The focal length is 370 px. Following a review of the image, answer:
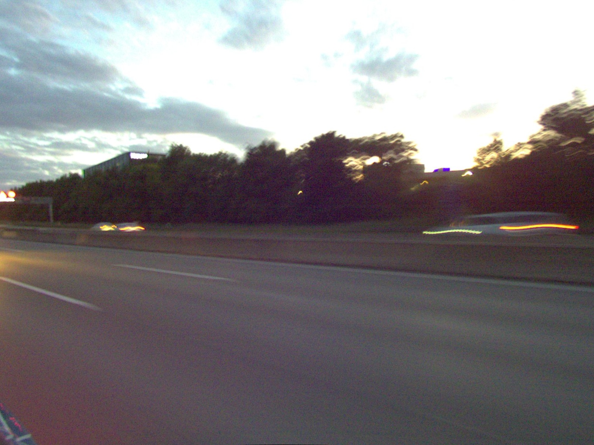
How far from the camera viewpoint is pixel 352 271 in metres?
11.0

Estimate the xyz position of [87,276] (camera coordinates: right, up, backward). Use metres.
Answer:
(-6.30, -1.56, -10.95)

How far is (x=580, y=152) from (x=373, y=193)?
59.6ft

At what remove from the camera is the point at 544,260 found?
8.89 metres

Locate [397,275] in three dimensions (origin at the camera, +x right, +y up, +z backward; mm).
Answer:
(2702, -1384, -10034)

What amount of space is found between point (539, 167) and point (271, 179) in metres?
29.9

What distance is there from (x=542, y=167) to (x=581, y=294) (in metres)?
27.9

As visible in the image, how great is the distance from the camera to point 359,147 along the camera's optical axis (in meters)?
39.0

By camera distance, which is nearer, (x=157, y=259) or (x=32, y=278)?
(x=32, y=278)

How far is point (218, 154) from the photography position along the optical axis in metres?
64.1

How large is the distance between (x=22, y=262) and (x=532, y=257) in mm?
18648

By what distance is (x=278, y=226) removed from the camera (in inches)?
1940

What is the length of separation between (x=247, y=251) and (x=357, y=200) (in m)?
28.7

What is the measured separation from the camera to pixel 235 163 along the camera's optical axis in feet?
202

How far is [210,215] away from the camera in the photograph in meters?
56.4

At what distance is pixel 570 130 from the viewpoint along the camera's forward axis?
29120 mm

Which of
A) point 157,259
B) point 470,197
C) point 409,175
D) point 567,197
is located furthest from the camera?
point 409,175

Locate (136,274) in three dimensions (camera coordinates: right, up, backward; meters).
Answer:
(-4.89, -1.53, -11.17)

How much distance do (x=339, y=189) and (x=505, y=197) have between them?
1666 cm

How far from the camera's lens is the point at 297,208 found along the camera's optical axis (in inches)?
1843

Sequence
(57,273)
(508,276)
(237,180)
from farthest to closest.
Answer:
(237,180)
(57,273)
(508,276)

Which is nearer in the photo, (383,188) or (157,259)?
(157,259)

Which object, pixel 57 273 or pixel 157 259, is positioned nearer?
pixel 57 273
